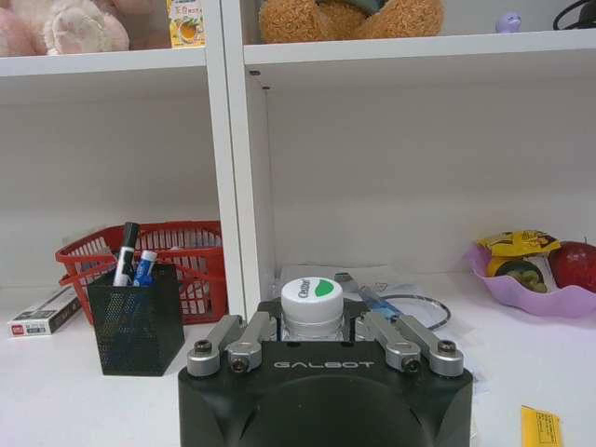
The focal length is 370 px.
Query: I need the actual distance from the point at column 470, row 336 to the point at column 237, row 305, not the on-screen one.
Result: 29.7 centimeters
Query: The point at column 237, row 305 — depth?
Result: 43.5 centimeters
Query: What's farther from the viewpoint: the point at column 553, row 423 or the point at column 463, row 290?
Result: The point at column 463, row 290
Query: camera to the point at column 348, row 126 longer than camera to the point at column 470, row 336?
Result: Yes
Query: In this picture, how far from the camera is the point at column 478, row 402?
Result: 35.1 centimeters
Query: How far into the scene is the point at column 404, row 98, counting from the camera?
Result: 59.7 centimeters
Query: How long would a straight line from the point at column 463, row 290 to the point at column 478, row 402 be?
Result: 27.1 centimeters
